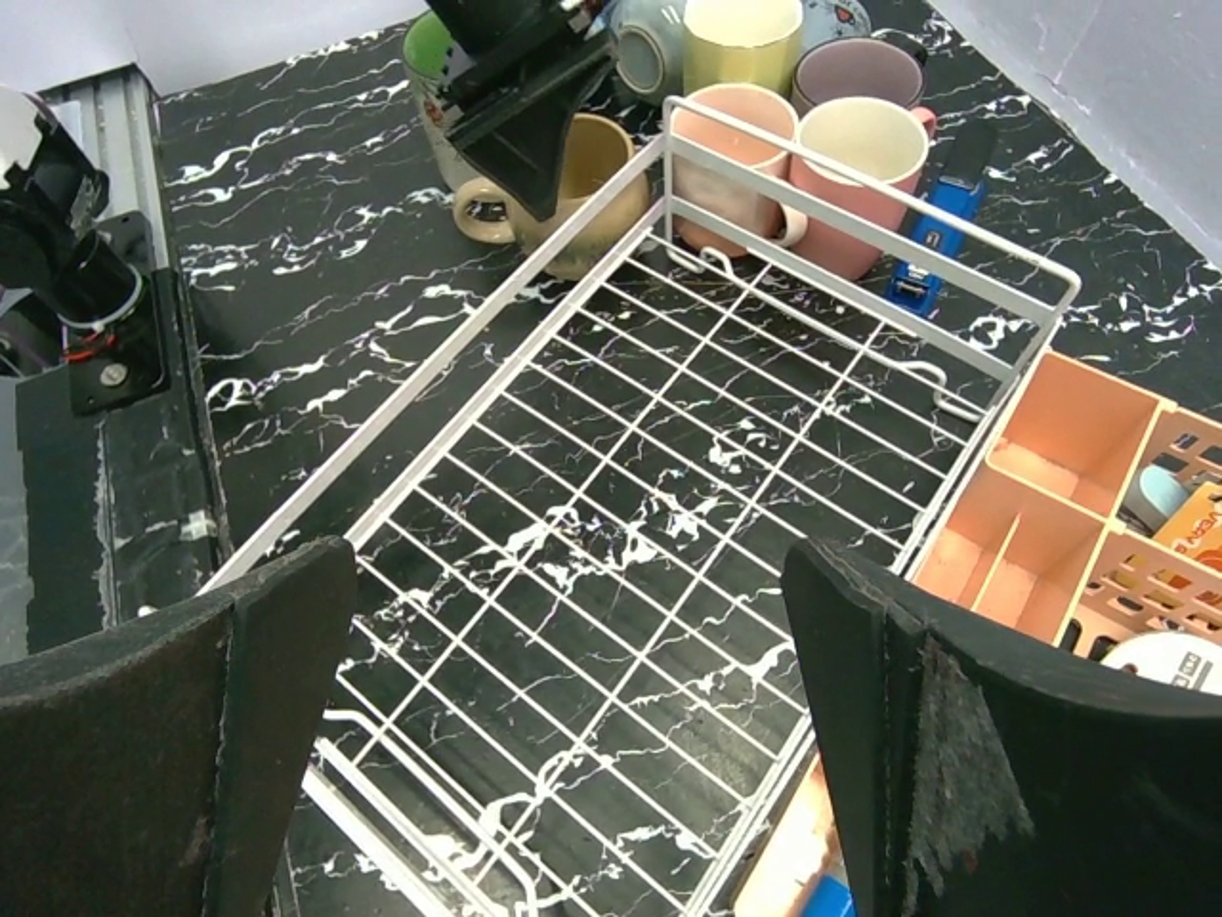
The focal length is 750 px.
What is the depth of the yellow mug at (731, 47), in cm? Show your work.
Physical size ~ 8.0 cm
Endpoints: (684, 47), (800, 47)
Size in the image = 800 - 684 = 116 px
Distance from the camera = focal length * physical size / size in the image = 750 * 8.0 / 116 = 51.7 cm
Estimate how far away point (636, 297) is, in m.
0.55
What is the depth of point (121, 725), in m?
0.08
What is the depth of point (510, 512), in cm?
48.0
